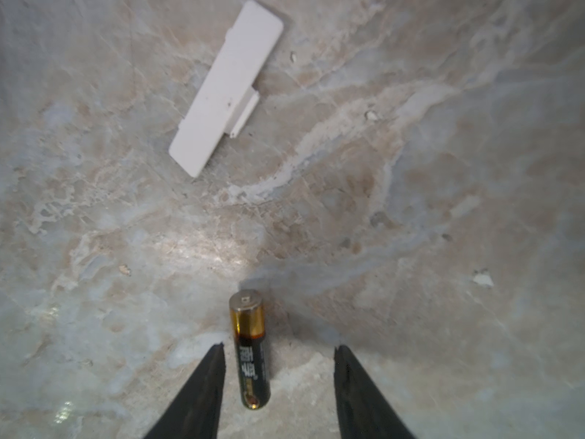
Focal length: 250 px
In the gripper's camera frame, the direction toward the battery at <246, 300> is up.
